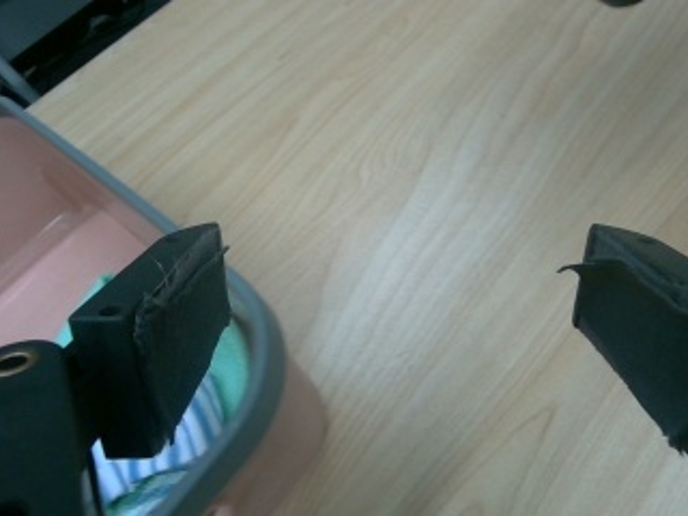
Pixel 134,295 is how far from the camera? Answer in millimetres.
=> 77 mm
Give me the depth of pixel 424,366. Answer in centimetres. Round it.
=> 21 cm
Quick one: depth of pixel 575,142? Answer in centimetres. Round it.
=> 25 cm
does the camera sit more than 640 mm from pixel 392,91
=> nope
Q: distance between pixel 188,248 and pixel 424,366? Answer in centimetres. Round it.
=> 15 cm
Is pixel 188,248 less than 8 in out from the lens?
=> yep
